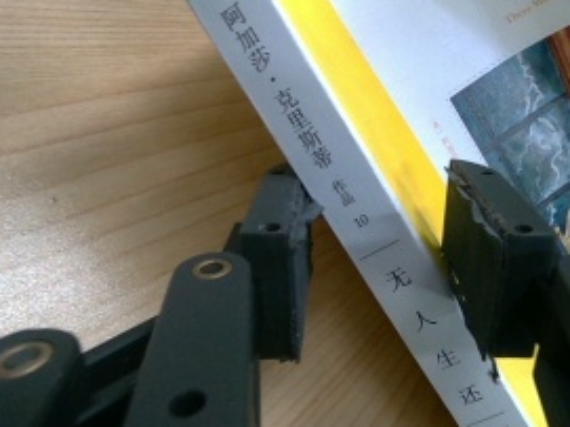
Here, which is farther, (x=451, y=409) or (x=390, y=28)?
(x=390, y=28)

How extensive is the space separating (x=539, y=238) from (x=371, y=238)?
0.036m

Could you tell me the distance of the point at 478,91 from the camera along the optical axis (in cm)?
13.9

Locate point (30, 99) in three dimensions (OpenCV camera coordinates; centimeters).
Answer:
(-6.4, -2.9, 12.6)

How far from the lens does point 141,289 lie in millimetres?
116

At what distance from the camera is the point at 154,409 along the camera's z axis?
0.166 ft

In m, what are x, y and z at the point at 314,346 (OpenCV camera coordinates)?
(0.009, 0.038, 0.131)

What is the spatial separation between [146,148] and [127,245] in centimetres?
3.1

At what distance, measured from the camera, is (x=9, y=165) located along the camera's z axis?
11.6cm

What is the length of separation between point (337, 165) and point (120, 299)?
60mm

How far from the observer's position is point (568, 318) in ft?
0.202

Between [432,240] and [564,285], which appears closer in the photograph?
[564,285]

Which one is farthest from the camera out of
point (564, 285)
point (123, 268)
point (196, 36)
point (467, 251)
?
point (196, 36)

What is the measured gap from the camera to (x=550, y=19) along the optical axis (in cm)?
12.5

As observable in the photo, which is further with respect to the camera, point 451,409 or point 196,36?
point 196,36

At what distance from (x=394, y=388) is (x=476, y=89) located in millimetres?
97

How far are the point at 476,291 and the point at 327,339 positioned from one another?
0.060 meters

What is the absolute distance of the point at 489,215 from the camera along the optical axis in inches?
3.12

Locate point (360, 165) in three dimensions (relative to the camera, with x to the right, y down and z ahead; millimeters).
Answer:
(16, -10, 92)

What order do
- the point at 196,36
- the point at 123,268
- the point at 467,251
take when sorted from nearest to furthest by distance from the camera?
the point at 467,251 → the point at 123,268 → the point at 196,36

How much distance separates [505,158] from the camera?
14.2 centimetres

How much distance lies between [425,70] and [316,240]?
0.065 metres

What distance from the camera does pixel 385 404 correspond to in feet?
0.433
